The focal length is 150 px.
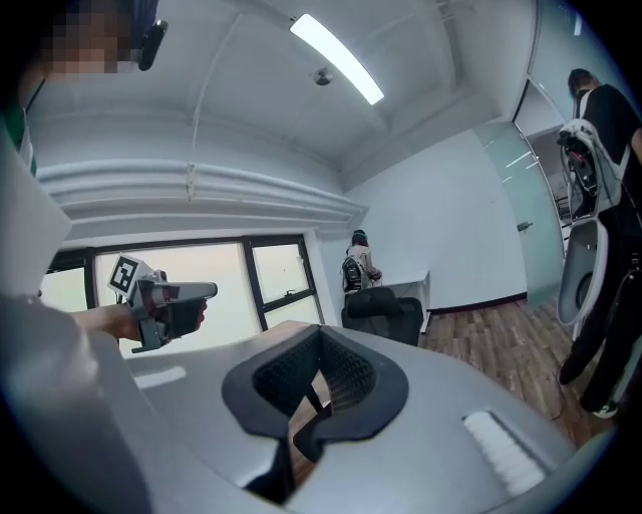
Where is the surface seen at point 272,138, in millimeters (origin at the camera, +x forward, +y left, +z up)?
(1883, 721, 1688)

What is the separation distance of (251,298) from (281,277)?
1.643 ft

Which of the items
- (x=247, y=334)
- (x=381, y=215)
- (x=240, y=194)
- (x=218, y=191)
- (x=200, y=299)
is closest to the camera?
(x=200, y=299)

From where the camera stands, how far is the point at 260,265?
181.8 cm

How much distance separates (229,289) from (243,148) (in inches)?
68.26

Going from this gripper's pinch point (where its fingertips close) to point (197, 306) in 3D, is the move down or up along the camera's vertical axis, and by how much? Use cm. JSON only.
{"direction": "down", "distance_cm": 4.3}

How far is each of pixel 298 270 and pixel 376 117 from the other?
107.04 inches

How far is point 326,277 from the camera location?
2.110 m

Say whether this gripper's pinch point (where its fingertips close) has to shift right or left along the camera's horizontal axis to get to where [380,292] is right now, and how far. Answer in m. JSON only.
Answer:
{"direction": "right", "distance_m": 0.359}

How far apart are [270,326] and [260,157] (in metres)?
2.174

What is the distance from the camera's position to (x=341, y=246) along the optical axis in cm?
259.9

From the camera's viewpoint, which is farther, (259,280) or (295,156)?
(295,156)

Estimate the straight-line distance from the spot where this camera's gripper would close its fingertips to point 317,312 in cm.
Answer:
233.4

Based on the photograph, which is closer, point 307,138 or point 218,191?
point 218,191

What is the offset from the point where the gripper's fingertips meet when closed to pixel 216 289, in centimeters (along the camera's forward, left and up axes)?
(12.2, 17.5, -1.2)

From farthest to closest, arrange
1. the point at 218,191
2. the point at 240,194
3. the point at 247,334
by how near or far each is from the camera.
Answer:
the point at 247,334
the point at 240,194
the point at 218,191

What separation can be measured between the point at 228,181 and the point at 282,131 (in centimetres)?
158.3

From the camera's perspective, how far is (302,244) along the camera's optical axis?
231.8 cm

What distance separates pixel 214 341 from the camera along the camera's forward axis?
1.236 m

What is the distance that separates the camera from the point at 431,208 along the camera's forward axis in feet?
6.128

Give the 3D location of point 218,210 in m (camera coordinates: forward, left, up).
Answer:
(1.300, 1.012, 0.409)

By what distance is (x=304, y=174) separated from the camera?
225.4 cm

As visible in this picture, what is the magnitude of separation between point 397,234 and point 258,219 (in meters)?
2.047

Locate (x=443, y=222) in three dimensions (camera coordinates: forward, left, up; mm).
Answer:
(1773, -1727, 415)

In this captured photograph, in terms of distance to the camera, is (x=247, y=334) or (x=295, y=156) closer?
(x=247, y=334)

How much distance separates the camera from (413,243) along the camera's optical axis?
2.108 metres

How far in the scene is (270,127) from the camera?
178.1 centimetres
